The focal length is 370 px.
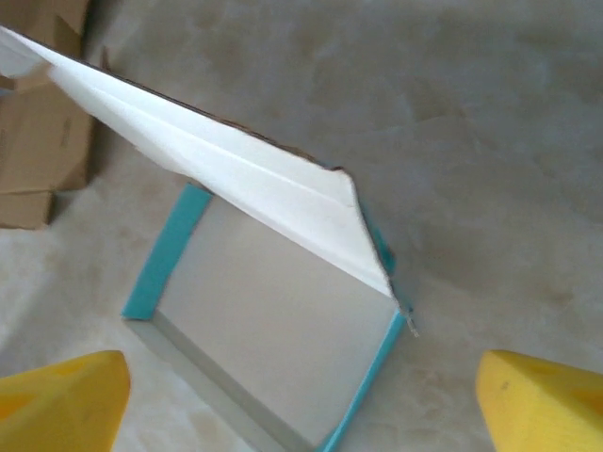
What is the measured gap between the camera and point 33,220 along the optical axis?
0.43m

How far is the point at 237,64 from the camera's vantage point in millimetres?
347

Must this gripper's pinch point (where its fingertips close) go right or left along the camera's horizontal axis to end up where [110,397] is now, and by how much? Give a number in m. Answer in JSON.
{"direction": "left", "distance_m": 0.045}

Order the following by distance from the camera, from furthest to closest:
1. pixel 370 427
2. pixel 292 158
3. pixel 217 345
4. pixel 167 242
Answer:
pixel 167 242 → pixel 217 345 → pixel 370 427 → pixel 292 158

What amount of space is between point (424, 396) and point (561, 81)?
21.2cm

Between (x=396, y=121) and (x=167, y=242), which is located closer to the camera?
(x=396, y=121)

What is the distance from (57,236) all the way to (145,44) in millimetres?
240

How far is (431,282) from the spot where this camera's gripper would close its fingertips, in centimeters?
16.5

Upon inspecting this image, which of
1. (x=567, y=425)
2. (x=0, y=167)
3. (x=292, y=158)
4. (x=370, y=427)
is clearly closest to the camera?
(x=567, y=425)

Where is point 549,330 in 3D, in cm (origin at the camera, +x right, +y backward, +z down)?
(13.8, -20.5, 5.6)

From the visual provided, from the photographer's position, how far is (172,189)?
1.157 feet

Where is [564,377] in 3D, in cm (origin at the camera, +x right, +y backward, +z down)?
(5.3, -7.4, 3.0)

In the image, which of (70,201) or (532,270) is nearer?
(532,270)

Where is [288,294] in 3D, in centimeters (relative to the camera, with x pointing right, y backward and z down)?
(-1.0, -27.8, 4.8)

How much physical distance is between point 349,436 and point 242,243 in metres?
0.16

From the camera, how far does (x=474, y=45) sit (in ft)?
0.83

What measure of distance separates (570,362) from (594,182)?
102 millimetres

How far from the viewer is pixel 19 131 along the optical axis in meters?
0.50

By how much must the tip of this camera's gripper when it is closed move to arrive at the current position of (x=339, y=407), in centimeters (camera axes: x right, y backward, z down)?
(2.5, -15.3, 8.3)

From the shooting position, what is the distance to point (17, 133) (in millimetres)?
501

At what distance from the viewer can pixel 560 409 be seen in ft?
0.21

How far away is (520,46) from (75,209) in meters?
0.44

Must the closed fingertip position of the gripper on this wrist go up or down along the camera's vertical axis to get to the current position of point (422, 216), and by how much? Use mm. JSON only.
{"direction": "up", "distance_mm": 45}

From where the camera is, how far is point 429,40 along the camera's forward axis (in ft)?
0.88

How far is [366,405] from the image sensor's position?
0.24 m

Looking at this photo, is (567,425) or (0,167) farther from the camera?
(0,167)

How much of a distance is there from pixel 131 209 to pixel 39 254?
0.498ft
